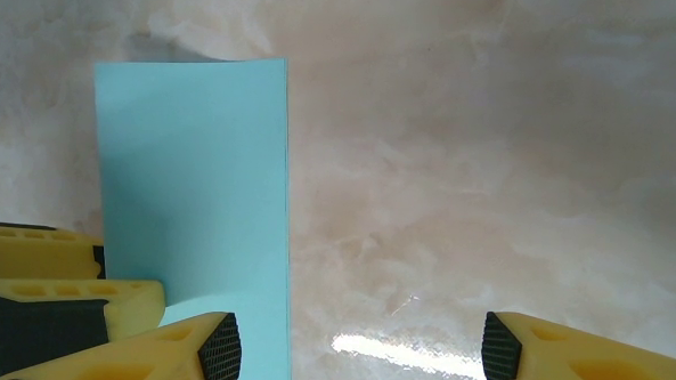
Input: What left/right and up/down correction puts the thin turquoise-blue paper sheet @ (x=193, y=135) dead ahead of the jaws, in centimetres? Just the number. Positive means right and down.
Output: [-6.8, -0.4]
Input: I'd like the distance from the camera to the thin turquoise-blue paper sheet. [centimetres] Just the number.
Output: 18.4
